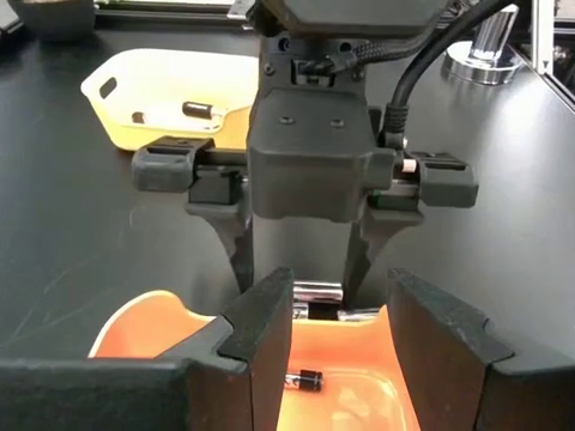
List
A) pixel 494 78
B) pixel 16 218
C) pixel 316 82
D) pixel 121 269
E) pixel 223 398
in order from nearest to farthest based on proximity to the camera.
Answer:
pixel 223 398 < pixel 316 82 < pixel 121 269 < pixel 16 218 < pixel 494 78

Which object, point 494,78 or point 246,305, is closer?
point 246,305

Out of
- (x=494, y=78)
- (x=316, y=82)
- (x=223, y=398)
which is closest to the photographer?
(x=223, y=398)

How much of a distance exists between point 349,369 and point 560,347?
0.15 metres

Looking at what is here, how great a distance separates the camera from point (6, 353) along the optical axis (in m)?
0.25

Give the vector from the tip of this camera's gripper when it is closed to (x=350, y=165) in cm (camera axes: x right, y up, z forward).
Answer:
(0.7, 3.8, 3.0)

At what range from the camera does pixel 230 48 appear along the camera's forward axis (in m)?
0.62

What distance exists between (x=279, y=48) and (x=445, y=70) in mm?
478

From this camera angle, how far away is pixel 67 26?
60.5 cm

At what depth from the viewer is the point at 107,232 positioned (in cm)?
32.5

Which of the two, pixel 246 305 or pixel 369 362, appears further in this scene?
pixel 369 362

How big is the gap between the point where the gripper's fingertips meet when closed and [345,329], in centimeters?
10.0

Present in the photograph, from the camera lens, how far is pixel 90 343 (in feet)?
0.83

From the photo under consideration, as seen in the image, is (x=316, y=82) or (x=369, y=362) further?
(x=369, y=362)

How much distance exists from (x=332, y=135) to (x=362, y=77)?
4.5cm

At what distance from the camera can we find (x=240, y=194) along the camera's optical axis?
21.2cm

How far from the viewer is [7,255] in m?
0.31

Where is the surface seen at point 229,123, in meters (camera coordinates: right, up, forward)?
(-0.053, 0.085, 0.362)

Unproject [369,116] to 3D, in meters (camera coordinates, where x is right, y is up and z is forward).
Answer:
(0.036, 0.044, 0.171)

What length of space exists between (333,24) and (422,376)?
0.367 feet

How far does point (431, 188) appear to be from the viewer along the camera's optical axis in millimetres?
190

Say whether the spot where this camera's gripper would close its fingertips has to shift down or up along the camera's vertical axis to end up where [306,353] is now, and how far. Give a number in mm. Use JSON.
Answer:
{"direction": "down", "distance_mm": 54}

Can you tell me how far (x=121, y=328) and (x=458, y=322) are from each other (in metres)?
0.16

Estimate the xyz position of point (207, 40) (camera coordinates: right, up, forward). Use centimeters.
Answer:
(-12.9, 28.6, 64.0)

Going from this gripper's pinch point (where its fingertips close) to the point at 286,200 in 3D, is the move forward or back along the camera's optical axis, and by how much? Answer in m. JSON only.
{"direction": "forward", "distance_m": 0.039}

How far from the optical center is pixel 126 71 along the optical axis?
0.43 metres

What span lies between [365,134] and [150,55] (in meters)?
0.37
